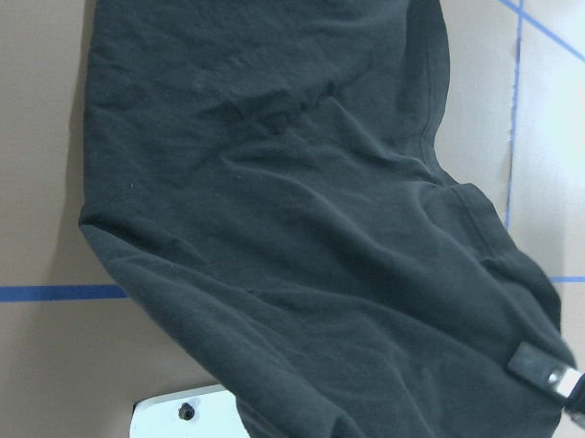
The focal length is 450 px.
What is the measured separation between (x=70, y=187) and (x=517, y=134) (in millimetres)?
606

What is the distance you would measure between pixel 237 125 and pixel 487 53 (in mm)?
420

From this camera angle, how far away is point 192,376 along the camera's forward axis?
0.347 meters

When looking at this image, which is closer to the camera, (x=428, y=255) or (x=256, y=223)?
(x=256, y=223)

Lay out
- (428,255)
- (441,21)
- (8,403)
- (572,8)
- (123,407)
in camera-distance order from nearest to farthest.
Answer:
(8,403)
(123,407)
(428,255)
(441,21)
(572,8)

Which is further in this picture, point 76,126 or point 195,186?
point 195,186

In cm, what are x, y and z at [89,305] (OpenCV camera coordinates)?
(-13.7, 5.9, 30.0)

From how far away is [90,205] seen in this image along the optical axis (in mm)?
294

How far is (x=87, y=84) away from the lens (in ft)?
0.972

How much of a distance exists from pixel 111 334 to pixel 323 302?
16.4 centimetres

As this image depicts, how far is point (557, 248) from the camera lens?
747 millimetres

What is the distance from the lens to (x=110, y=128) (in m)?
0.304

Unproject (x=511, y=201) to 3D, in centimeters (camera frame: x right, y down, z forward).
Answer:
(32.0, -2.6, 65.0)

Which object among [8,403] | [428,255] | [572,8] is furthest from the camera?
[572,8]

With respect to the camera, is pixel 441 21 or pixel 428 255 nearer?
pixel 428 255

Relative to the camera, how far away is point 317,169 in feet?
1.323

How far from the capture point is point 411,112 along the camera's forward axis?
1.613ft

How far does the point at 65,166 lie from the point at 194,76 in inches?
4.45

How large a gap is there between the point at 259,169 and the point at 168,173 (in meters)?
0.077

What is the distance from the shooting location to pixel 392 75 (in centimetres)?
47.2

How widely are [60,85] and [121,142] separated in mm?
50

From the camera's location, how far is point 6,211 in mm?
271

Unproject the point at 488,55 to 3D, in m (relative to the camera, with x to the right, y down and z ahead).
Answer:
(0.264, -0.220, 0.601)
